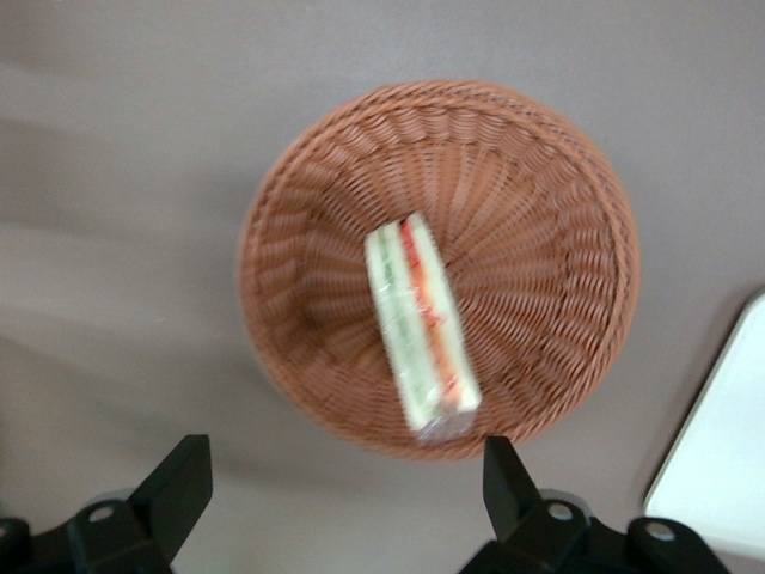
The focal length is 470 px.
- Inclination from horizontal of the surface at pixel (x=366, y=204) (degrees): 3
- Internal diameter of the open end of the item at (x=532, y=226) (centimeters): 27.3
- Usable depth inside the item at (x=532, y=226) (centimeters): 4.5
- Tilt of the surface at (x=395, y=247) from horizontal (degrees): 46
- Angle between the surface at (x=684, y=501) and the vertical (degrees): 89
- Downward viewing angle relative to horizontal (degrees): 72
